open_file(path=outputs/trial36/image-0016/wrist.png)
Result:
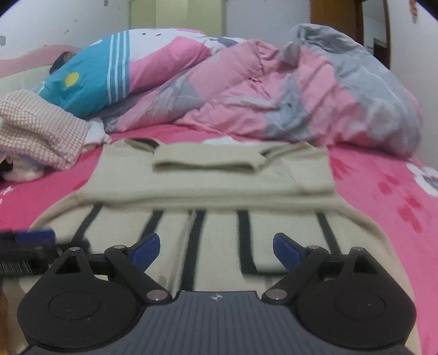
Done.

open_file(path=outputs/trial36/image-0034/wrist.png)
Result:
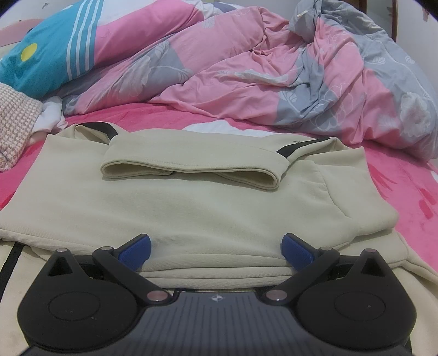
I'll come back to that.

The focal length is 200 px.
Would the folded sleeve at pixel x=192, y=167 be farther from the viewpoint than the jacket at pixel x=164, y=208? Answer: yes
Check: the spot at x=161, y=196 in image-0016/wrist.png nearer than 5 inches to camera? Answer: no
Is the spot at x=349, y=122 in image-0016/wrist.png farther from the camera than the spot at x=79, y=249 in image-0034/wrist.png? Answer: yes
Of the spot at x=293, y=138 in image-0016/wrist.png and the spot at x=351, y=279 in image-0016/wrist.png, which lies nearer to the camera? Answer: spot at x=351, y=279 in image-0016/wrist.png
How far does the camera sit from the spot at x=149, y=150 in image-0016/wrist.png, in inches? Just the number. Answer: 16.4
